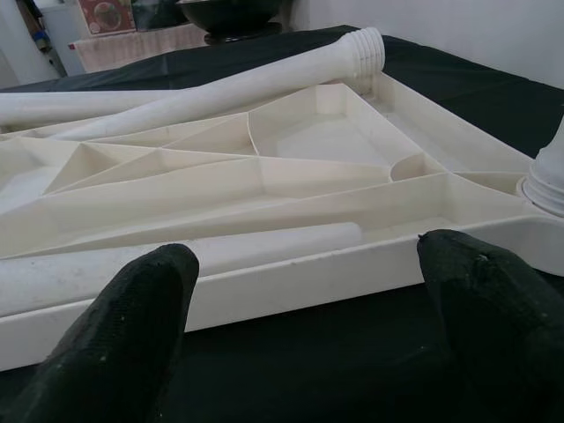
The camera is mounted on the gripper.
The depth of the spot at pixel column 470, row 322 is 7.4 cm.
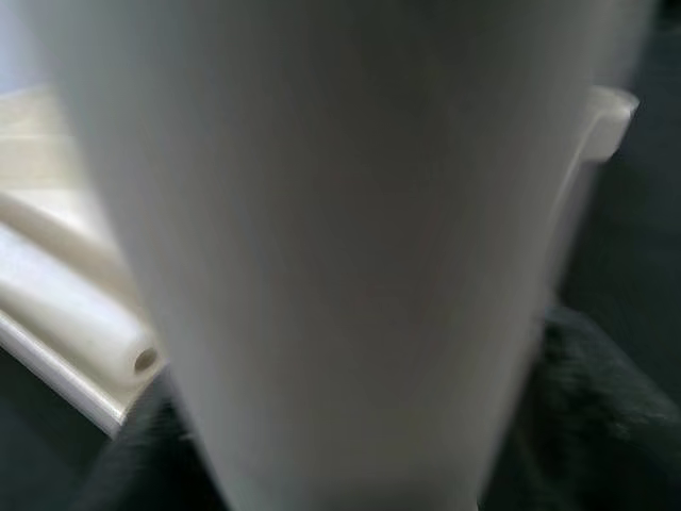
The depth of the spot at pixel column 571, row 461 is 6.7 cm.
